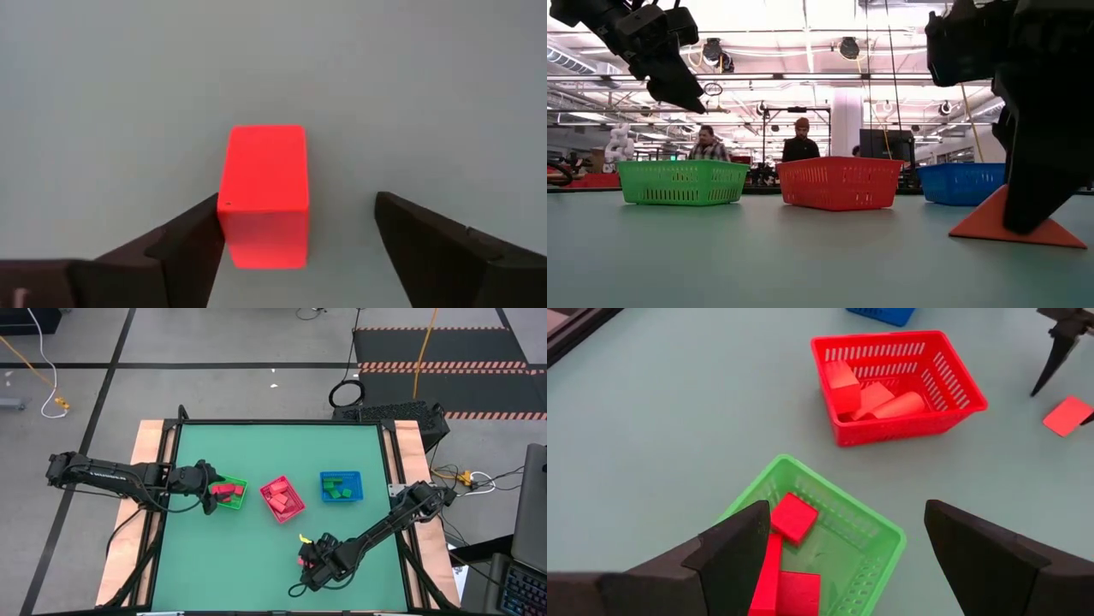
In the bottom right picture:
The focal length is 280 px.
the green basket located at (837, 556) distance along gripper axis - 4 in
